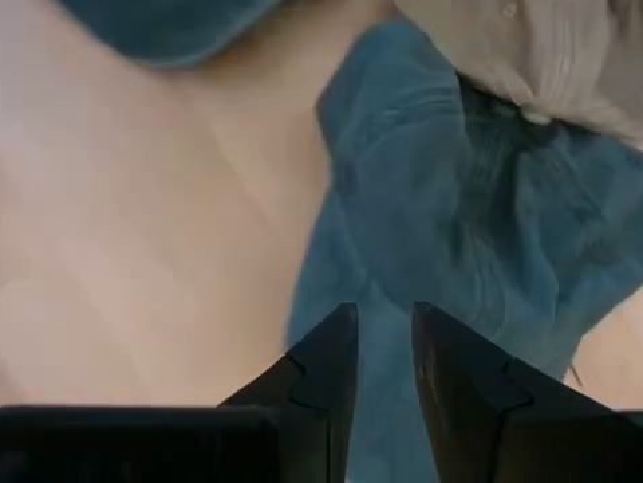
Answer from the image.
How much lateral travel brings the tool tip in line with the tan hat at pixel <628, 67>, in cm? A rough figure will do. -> 15 cm to the right
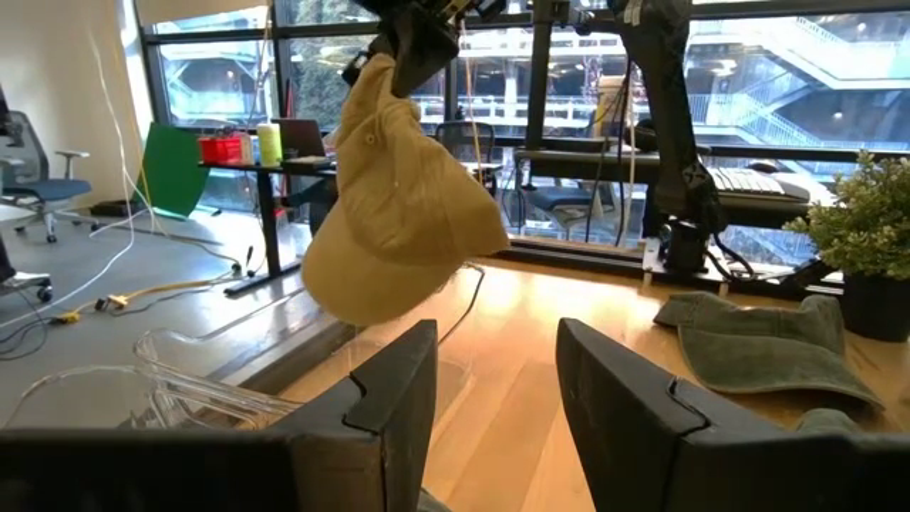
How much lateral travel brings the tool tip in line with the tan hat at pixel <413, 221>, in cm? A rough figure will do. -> 5 cm to the left
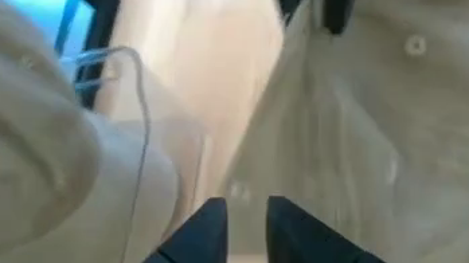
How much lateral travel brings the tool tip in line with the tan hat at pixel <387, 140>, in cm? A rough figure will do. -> 6 cm to the right
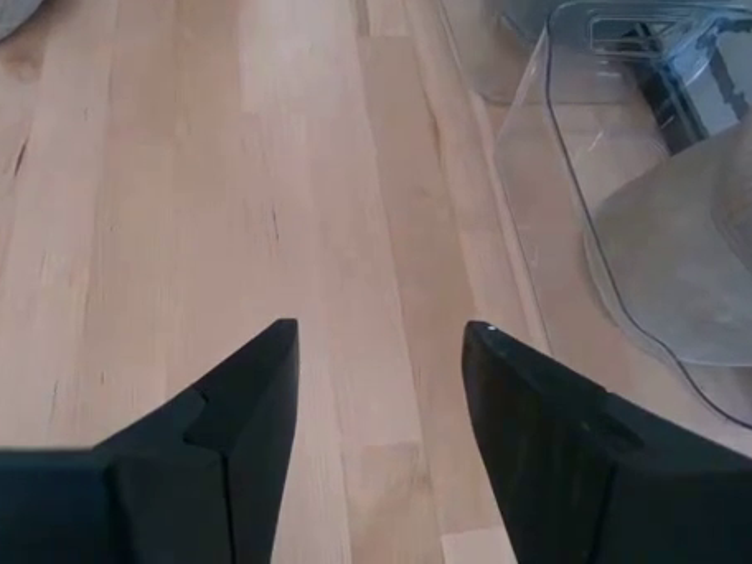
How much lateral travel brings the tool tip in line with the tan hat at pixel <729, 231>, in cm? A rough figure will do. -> 21 cm to the right
